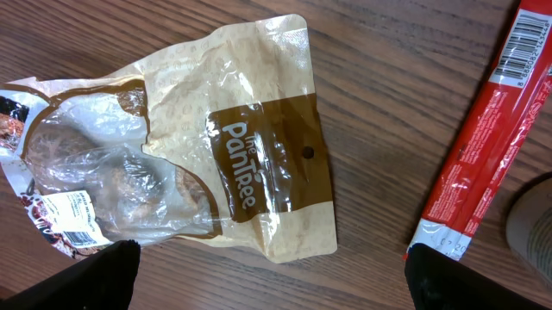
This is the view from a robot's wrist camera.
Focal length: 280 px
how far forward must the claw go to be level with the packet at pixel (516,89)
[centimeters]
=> 6.5 centimeters.
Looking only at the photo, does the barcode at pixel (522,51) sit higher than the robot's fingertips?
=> Yes.
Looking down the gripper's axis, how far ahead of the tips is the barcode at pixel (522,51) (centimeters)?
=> 6.8 centimeters.
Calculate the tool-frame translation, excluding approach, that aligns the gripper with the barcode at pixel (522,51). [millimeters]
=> 117 millimeters right; 61 millimeters up.
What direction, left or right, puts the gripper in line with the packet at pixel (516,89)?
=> Right.
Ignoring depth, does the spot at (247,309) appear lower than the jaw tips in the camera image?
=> Yes.
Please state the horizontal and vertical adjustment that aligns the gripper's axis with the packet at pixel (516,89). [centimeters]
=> 11.8 centimeters right; 4.4 centimeters up.
